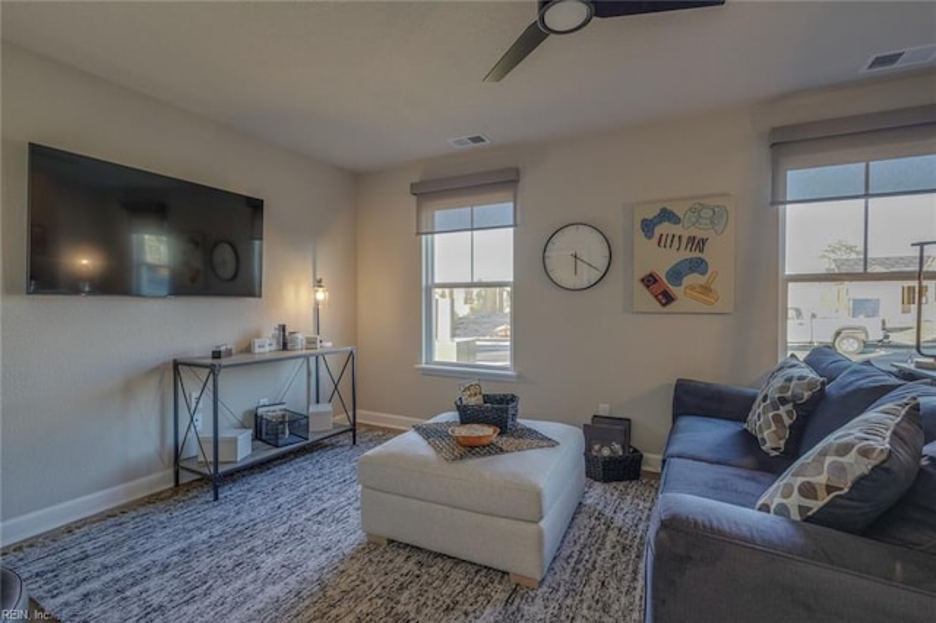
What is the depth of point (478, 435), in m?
2.162
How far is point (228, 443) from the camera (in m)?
2.879
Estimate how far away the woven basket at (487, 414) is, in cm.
239.3
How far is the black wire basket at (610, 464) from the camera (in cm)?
292.6
